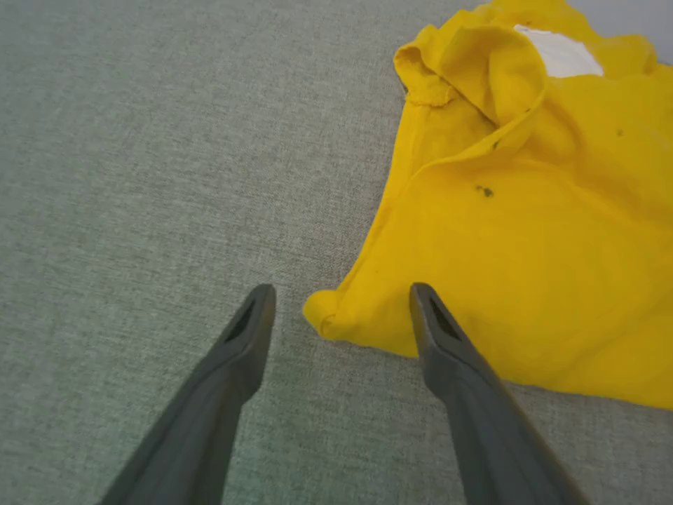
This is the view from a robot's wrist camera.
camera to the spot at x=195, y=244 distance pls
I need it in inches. roughly 5.3in
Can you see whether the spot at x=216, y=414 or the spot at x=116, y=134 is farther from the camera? the spot at x=116, y=134
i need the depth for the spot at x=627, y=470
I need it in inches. roughly 4.3in
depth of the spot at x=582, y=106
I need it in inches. roughly 5.4in
